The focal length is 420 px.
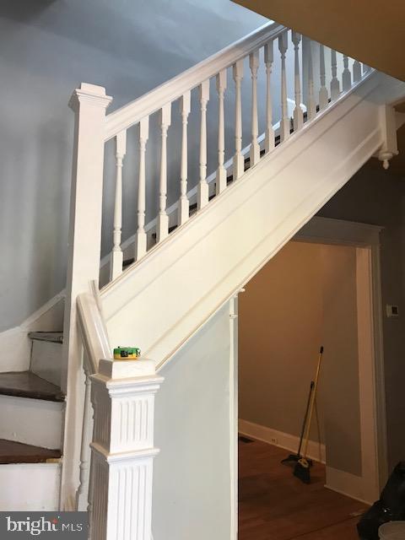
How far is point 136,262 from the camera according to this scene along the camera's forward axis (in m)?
1.58

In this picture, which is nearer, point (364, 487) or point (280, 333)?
point (364, 487)

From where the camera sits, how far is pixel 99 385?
994mm

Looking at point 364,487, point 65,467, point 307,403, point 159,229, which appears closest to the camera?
point 65,467

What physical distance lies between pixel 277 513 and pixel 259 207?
229 centimetres

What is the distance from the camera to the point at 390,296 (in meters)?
3.30

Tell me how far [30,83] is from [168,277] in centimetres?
149

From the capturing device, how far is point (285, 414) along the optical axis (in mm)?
4320

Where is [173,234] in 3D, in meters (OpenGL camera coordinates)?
(-0.12, 0.14, -1.66)

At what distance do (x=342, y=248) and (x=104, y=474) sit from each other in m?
2.97

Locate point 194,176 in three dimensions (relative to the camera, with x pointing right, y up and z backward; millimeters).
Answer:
(-54, 630, -2822)

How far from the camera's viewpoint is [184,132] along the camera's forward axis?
1.73m

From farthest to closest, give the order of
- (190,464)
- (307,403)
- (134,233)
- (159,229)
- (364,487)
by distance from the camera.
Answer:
(307,403), (364,487), (134,233), (190,464), (159,229)

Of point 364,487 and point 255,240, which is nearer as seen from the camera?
point 255,240

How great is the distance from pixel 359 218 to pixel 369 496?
6.80 ft

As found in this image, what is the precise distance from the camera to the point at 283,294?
14.8 ft

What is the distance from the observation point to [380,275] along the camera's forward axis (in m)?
3.25

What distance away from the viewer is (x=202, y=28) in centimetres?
300

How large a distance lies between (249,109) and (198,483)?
2.53 metres

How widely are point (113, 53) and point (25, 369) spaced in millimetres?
1942

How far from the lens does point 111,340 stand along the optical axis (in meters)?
1.50

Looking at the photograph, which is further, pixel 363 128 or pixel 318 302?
pixel 318 302

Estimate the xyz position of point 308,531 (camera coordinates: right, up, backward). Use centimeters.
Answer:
(69, -169, -271)
